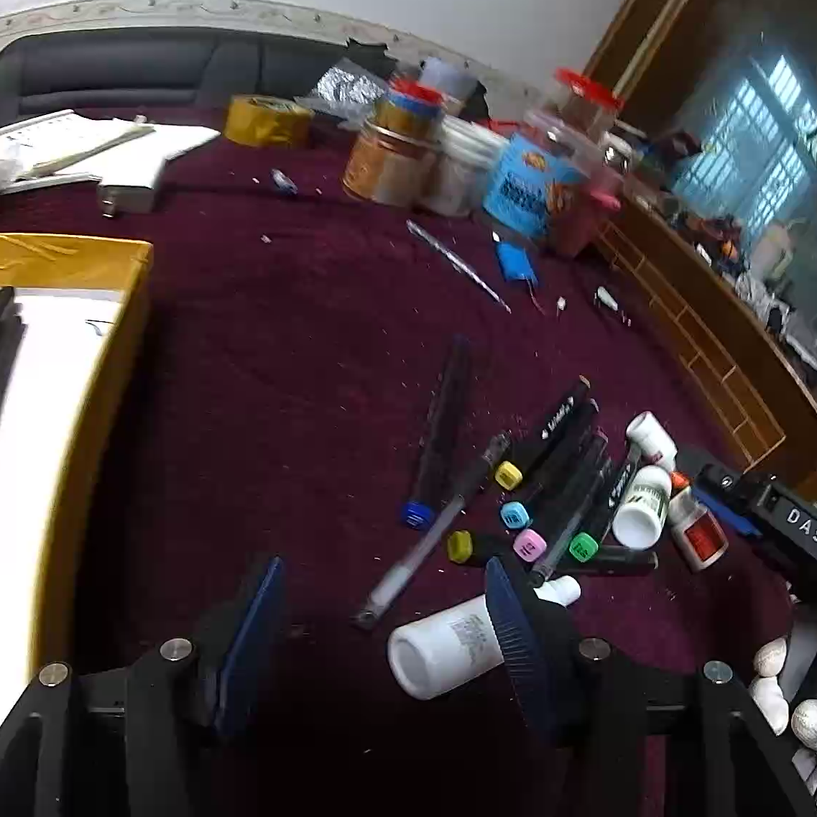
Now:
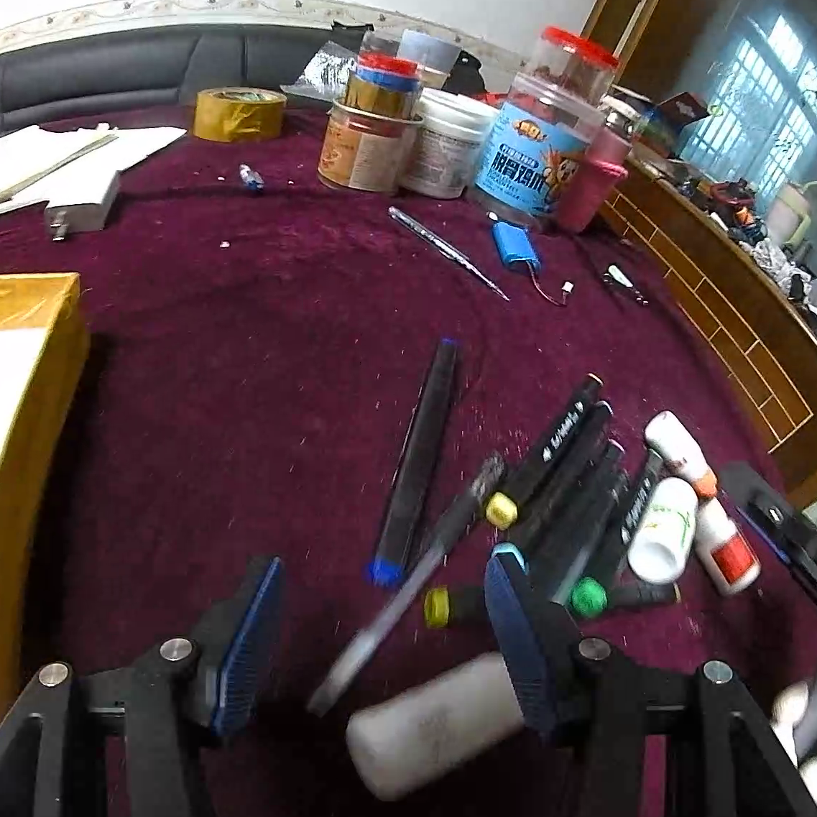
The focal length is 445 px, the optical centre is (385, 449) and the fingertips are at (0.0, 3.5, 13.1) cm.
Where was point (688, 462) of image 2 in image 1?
[663, 456]
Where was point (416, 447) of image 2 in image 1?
[441, 417]
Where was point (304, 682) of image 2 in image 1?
[348, 608]
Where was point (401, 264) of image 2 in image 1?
[418, 272]
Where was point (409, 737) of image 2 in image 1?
[451, 639]
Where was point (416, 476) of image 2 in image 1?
[442, 439]
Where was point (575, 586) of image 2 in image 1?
[571, 540]
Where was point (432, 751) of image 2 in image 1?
[469, 652]
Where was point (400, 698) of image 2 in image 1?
[438, 611]
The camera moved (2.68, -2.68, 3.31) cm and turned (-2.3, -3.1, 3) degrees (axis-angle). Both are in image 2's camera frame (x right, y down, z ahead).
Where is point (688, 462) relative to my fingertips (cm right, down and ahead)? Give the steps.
Same point in image 1: (663, 456)
Lens distortion: too large to triangulate
Depth by eye ≈ 25.4 cm
Right of the camera ≈ 20.8 cm
Down from the camera ≈ 0.9 cm
Offset = (right, down, depth) - fingertips = (20.8, 0.9, 25.4) - (0.0, 3.5, 13.1) = (20.8, -2.6, 12.3) cm
If I closed now, would that point be between the fingertips? no
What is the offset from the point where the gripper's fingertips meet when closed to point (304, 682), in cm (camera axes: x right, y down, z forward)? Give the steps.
Same point in image 1: (348, 608)
Lens distortion: too large to triangulate
Depth by eye ≈ 14.2 cm
Right of the camera ≈ -2.9 cm
Down from the camera ≈ 8.4 cm
Offset = (right, down, depth) - fingertips = (-2.9, 8.4, 14.2) - (0.0, 3.5, 13.1) = (-2.9, 4.9, 1.1) cm
If I closed now, would that point be between the fingertips? no
